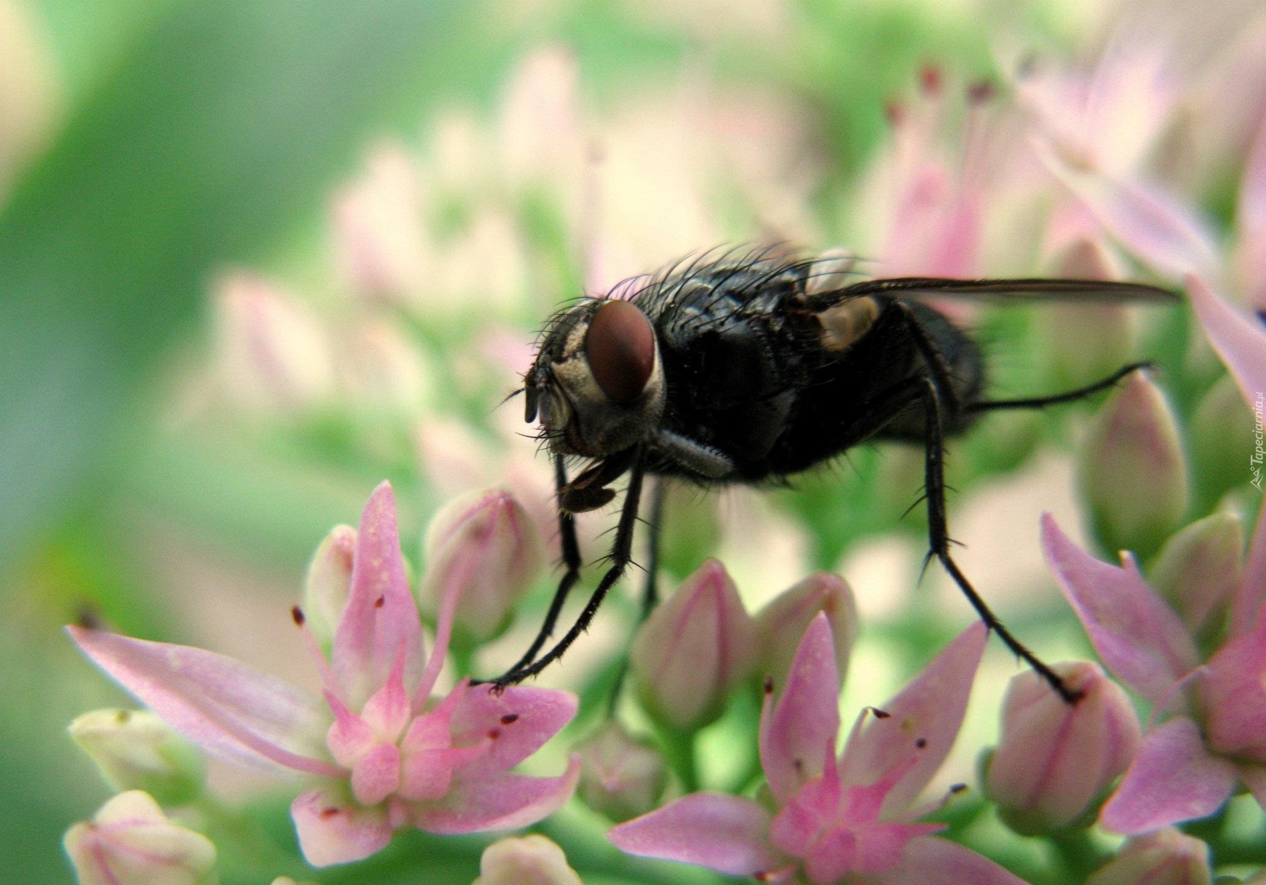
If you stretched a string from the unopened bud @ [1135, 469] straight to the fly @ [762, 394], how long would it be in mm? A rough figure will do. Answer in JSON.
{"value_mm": 7}

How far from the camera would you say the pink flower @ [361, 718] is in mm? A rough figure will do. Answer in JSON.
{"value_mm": 33}

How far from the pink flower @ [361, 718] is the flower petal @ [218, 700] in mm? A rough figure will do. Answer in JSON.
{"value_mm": 2}

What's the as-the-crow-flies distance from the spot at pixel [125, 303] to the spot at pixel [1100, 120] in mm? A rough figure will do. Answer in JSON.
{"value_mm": 22}

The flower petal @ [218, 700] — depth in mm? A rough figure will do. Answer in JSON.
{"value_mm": 32}

